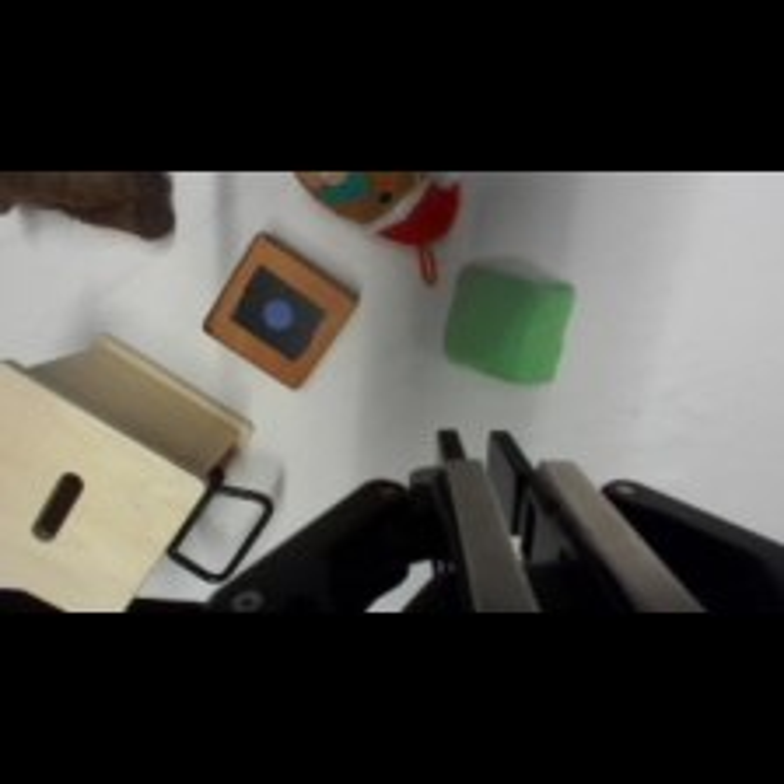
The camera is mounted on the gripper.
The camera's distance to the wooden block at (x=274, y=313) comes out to 32.6 centimetres.
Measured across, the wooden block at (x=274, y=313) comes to 8.6 centimetres.
